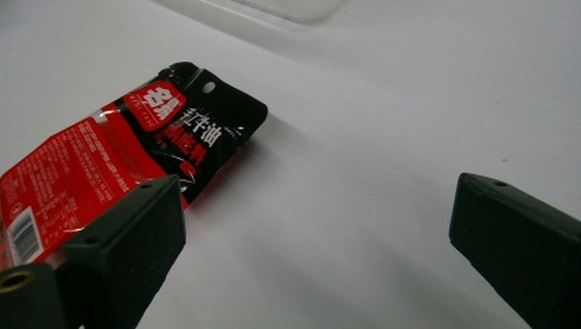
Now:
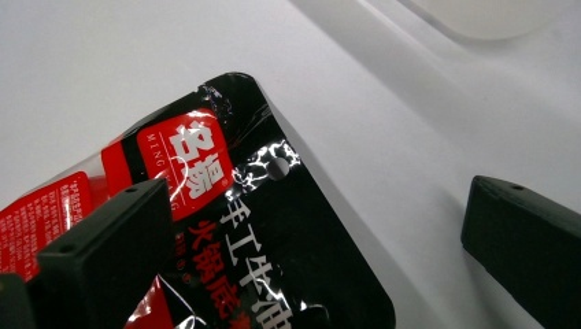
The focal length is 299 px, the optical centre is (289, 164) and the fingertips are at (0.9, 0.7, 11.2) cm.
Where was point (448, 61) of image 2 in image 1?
[298, 32]
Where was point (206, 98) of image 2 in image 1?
[164, 76]
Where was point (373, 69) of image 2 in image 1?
[259, 44]
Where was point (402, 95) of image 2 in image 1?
[277, 52]
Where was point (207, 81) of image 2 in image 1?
[162, 69]
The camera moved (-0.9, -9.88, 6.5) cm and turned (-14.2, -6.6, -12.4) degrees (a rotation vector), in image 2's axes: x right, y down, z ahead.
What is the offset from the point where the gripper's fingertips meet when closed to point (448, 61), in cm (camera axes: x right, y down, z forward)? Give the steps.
Match in image 1: (298, 32)
Lens distortion: small
With the camera's turn undone = (298, 32) rotated by (14.2, 6.6, 12.4) degrees = (379, -62)
Shift in y = -62 - 61 = -123 px
Pixels from centre = -62 - 164 = -226 px
Depth = (focal length · move down - pixels from centre · move ahead) / shift = (299 · (-9.88) - (-226) · 6.5) / (-123) = (-2954.12 - (-1469)) / (-123) = -1485.12 / (-123) = 12.1 cm
Right of the camera = (x - centre x) · depth / focal length = (448 - 289) · 12.1 / 299 = 6.4 cm
Down from the camera = (y - centre y) · depth / focal length = (61 - 164) · 12.1 / 299 = -4.2 cm
From the fingertips = (right, down, depth) - fingertips = (6.4, -4.2, 12.1) - (0.9, 0.7, 11.2) = (5.5, -4.9, 0.9) cm
Between the fingers? no
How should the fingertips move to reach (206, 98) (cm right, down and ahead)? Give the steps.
Match in image 1: (164, 76)
Lens distortion: small
With the camera's turn undone = (164, 76) rotated by (14.2, 6.6, 12.4) degrees = (222, -31)
Shift in y = -31 - 98 = -129 px
Pixels from centre = -31 - 164 = -195 px
Depth = (focal length · move down - pixels from centre · move ahead) / shift = (299 · (-9.88) - (-195) · 6.5) / (-129) = (-2954.12 - (-1267.5)) / (-129) = -1686.62 / (-129) = 13.1 cm
Right of the camera = (x - centre x) · depth / focal length = (206 - 289) · 13.1 / 299 = -3.6 cm
Down from the camera = (y - centre y) · depth / focal length = (98 - 164) · 13.1 / 299 = -2.9 cm
From the fingertips = (right, down, depth) - fingertips = (-3.6, -2.9, 13.1) - (0.9, 0.7, 11.2) = (-4.5, -3.6, 1.9) cm
Between the fingers? no
